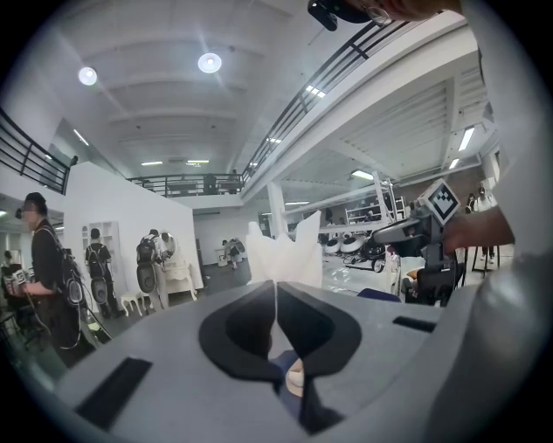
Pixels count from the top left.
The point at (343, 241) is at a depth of 1.78 m.
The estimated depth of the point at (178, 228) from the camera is 2.66 m.
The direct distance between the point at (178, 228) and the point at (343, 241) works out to 3.37 m.
